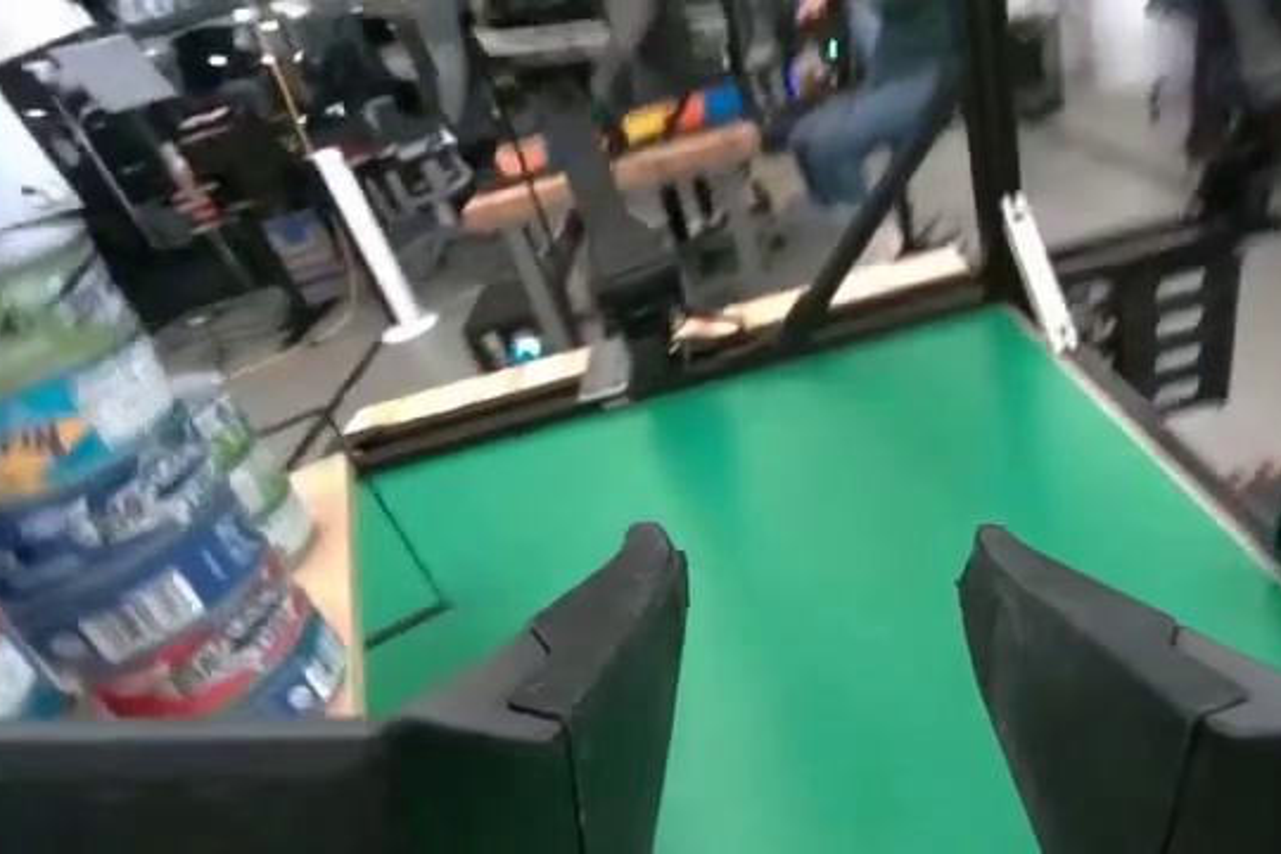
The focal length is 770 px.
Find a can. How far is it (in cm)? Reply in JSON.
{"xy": [60, 319], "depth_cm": 22.2}
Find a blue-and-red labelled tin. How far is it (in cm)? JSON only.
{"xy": [65, 425], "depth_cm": 22.4}
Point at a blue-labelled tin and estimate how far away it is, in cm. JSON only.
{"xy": [96, 620], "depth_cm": 23.8}
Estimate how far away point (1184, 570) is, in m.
0.44
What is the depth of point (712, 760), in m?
0.42
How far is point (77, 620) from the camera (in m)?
0.24
